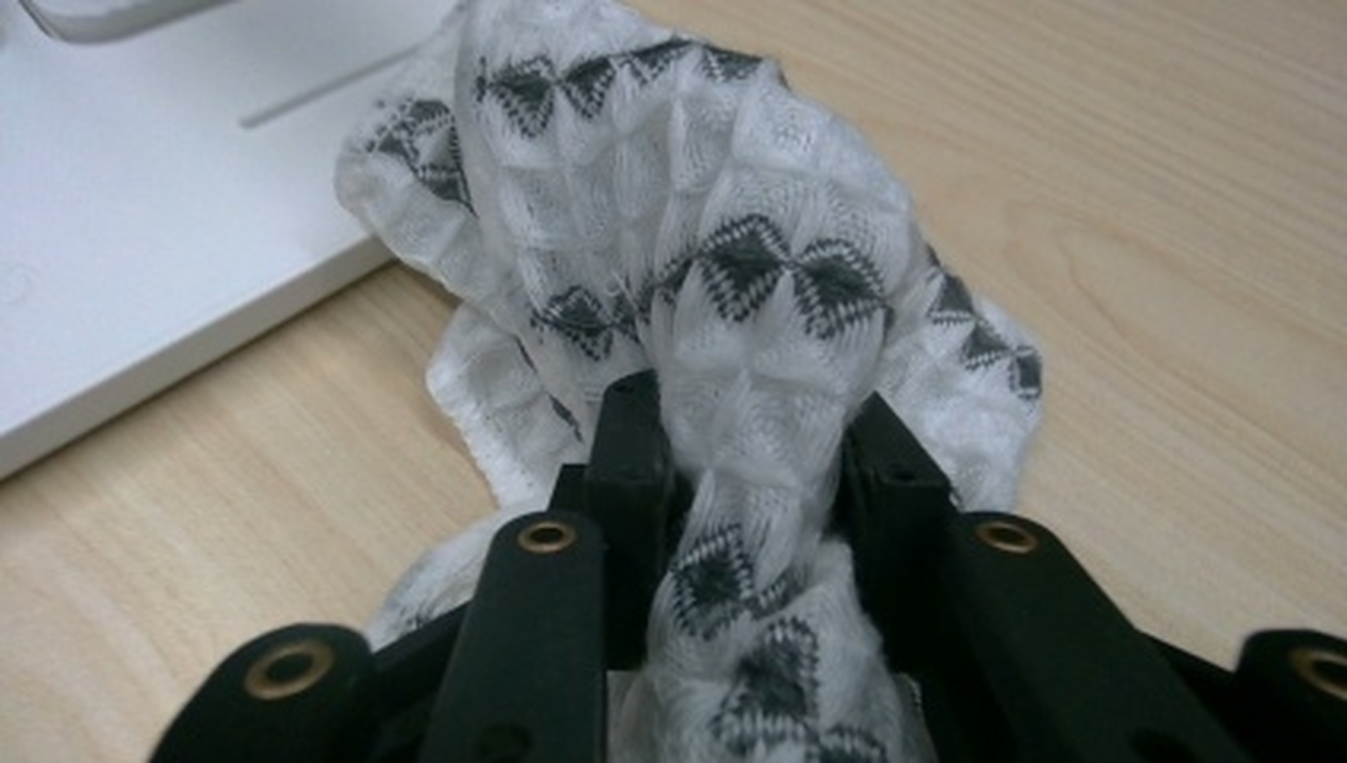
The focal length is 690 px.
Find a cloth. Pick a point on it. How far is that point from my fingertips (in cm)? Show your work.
Where the fingertips would meet: at (727, 421), depth ≈ 11.2 cm
Cloth: at (656, 220), depth ≈ 8.6 cm
Ahead = object depth − fingertip depth = 8.6 − 11.2 = -2.6 cm
Right of the fingertips ≈ -1.1 cm
Down from the fingertips ≈ -2.6 cm
Total distance = √(ahead² + right² + down²) = √((-2.6)² + (-1.1)² + (-2.6)²) = 3.8 cm
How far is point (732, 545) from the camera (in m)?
0.072
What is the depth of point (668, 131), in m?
0.084
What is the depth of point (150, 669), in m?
0.097
